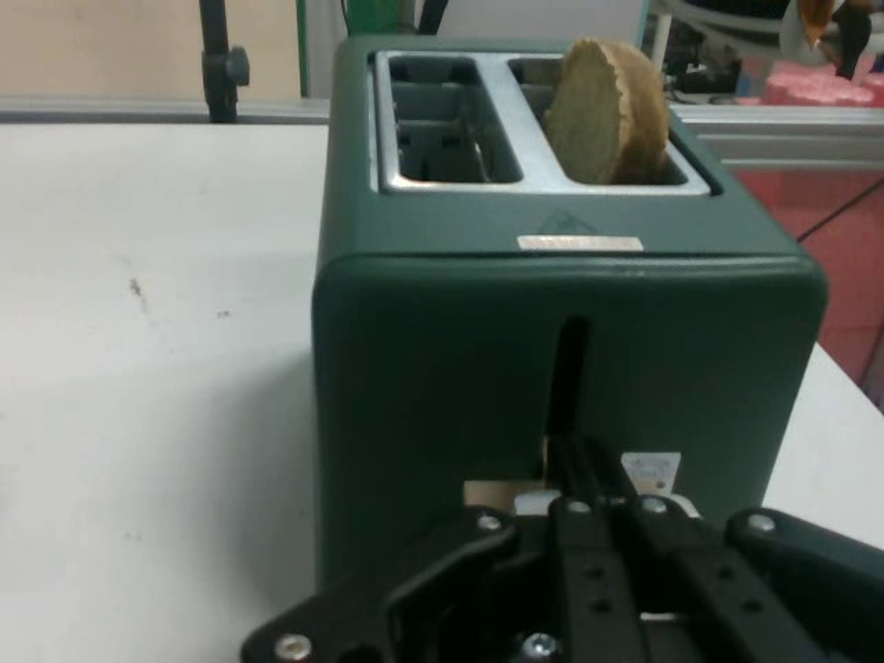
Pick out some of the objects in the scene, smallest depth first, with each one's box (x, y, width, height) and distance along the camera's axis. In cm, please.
- green toaster: [312, 37, 514, 547], 19.2 cm
- bread slice: [544, 39, 125, 145], 26.3 cm

